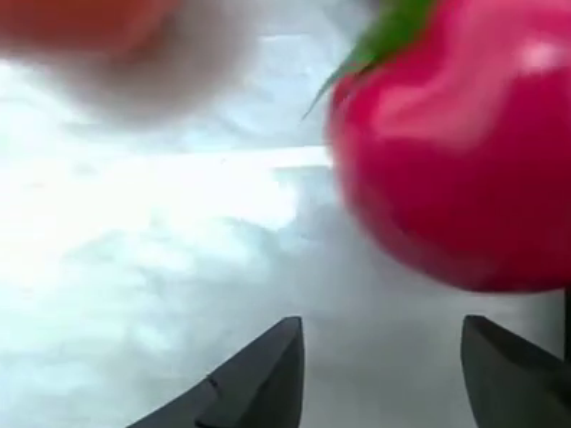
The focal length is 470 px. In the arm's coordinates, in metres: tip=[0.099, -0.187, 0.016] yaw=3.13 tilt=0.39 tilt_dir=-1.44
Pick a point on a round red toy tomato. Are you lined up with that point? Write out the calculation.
Round red toy tomato: at (529, 121)
Spot straight below the gripper: (380, 327)
Error right in the image: about 0.018 m
Error up in the image: about 0.036 m
Image right, in the arm's axes = (cos(yaw), sin(yaw)) = (cos(3.13), sin(3.13)) = (-1.000, 0.012)
Image up, in the arm's axes = (-sin(yaw), cos(yaw)) = (-0.012, -1.000)
Move = error right * image right + error up * image up = 0.018 * (-1.000, 0.012) + 0.036 * (-0.012, -1.000) = (-0.018, -0.036) m
Target = tip + move = (0.099, -0.187) + (-0.018, -0.036) = (0.081, -0.223) m
Distance to move = sqrt((-0.018)^2 + (-0.036)^2) = 0.040 m
Lined up (within 0.02 m)? 0.040 >= 0.02, so no
